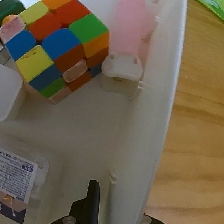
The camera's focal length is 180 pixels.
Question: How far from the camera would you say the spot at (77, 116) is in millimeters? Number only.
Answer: 134

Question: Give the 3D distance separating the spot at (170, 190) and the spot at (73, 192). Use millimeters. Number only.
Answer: 80

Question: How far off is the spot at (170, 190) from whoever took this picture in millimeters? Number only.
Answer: 133

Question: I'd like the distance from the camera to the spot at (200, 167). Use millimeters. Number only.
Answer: 139

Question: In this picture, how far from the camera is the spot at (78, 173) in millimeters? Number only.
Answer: 125

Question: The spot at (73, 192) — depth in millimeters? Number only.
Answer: 121

